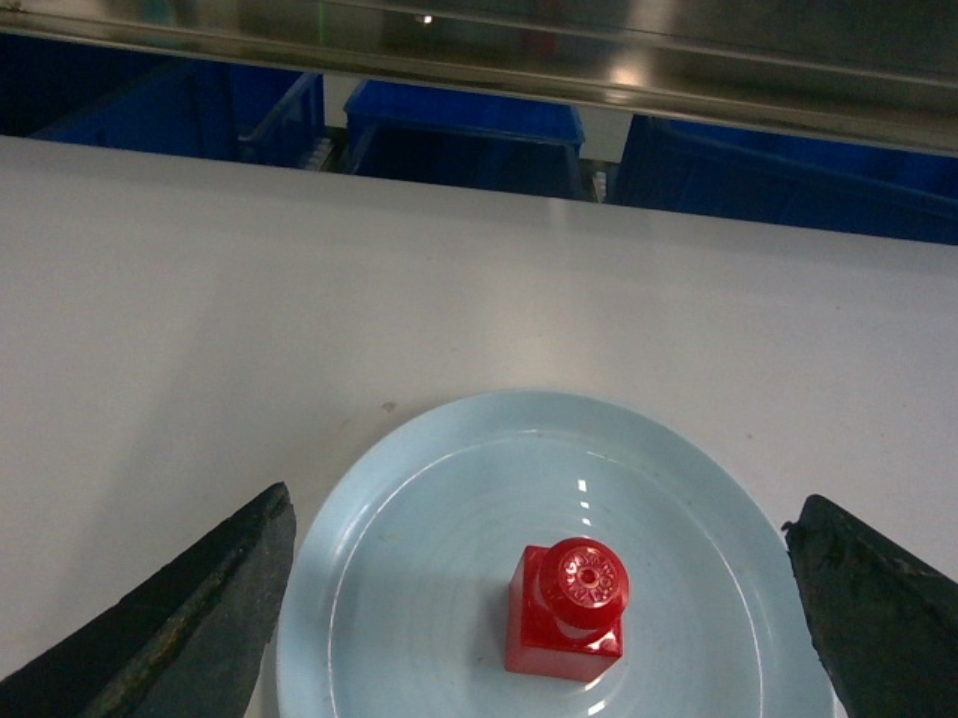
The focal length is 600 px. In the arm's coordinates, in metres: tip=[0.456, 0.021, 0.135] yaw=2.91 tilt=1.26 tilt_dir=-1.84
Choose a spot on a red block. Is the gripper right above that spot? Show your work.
Red block: pixel (574, 614)
Where the gripper would land: (476, 693)
Gap right in the image ≈ 0.022 m
Gap up in the image ≈ 0.009 m
Image right, in the arm's axes = (cos(yaw), sin(yaw)) = (cos(2.91), sin(2.91)) = (-0.973, 0.230)
Image up, in the arm's axes = (-sin(yaw), cos(yaw)) = (-0.230, -0.973)
Move = gap right × image right + gap up × image up = 0.022 × (-0.973, 0.230) + 0.009 × (-0.230, -0.973) = (-0.023, -0.004) m
Goal = tip + move = (0.456, 0.021) + (-0.023, -0.004) = (0.433, 0.017) m
Distance to move = √((-0.023)² + (-0.004)²) = 0.023 m
Lined up (within 0.02 m)? 0.023 ≥ 0.02, so no
